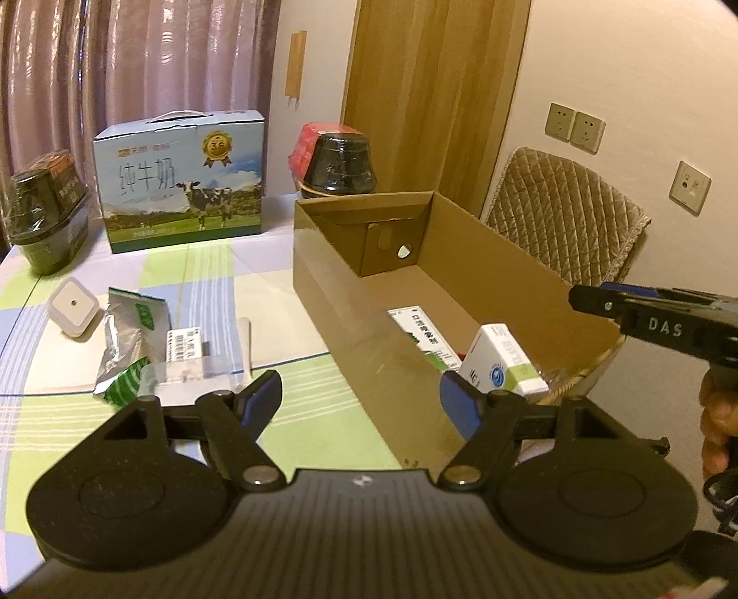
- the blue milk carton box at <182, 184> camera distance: 0.46 meters.
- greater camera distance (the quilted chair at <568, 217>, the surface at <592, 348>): The quilted chair at <568, 217>.
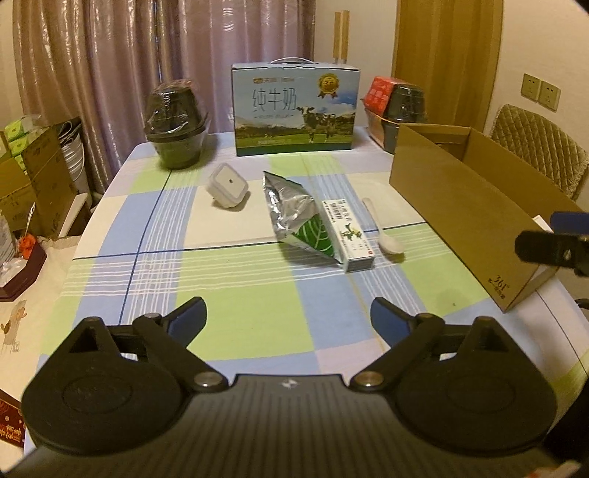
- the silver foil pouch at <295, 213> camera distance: 0.37 meters.
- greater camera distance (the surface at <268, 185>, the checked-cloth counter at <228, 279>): The surface at <268, 185>.
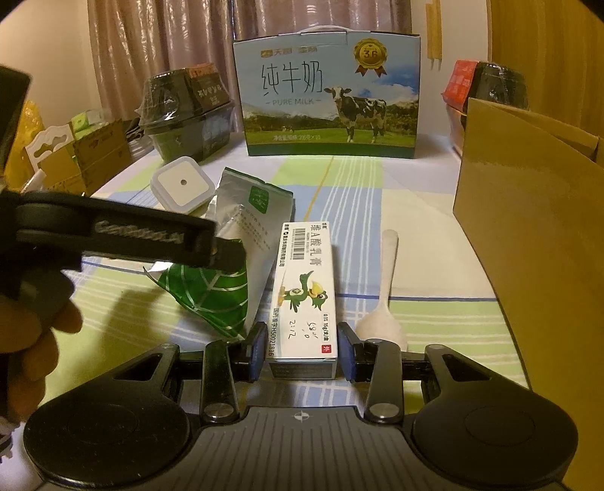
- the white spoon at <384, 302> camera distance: 0.19 meters.
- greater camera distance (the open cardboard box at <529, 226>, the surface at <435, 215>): The surface at <435, 215>.
